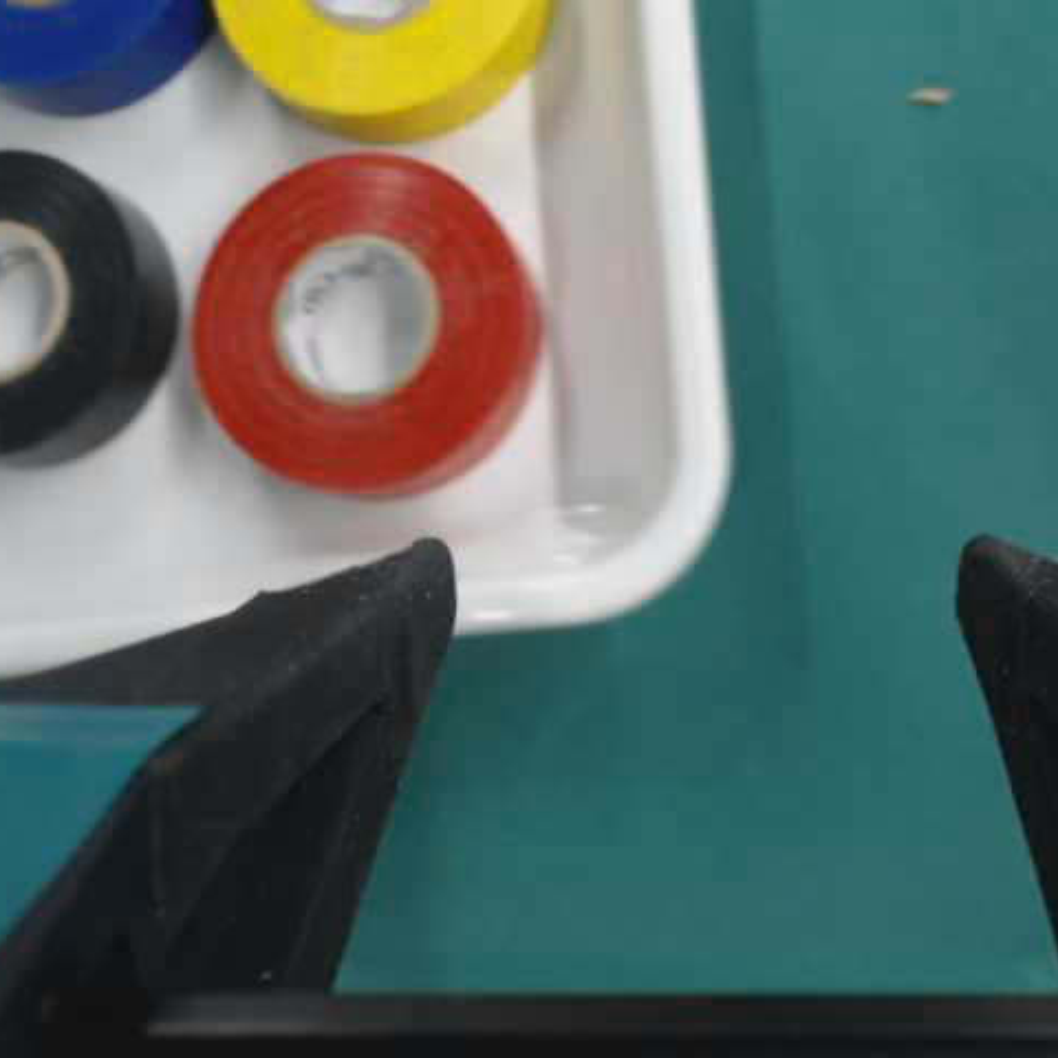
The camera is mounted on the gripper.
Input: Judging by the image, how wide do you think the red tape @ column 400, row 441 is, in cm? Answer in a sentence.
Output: The true width of the red tape @ column 400, row 441 is 7.4 cm.
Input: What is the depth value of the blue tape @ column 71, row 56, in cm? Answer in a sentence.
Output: From the lens, the blue tape @ column 71, row 56 is about 31.5 cm away.
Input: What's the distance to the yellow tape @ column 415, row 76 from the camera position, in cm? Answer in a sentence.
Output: The distance between the lens and the yellow tape @ column 415, row 76 is 30.4 cm.
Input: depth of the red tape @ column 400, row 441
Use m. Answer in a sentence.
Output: Measured from the camera, the red tape @ column 400, row 441 is 0.296 m away.
